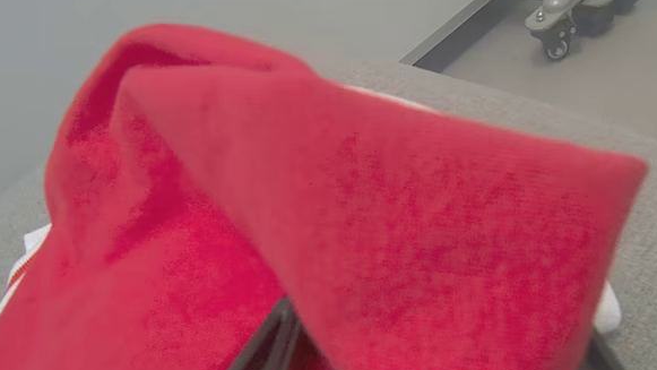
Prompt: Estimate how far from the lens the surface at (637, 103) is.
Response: 640mm, roughly.

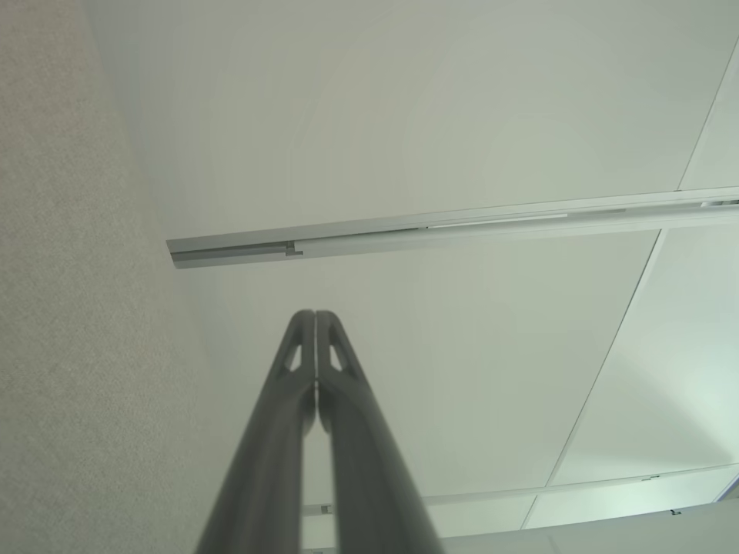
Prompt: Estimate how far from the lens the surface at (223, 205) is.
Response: 666mm, roughly.

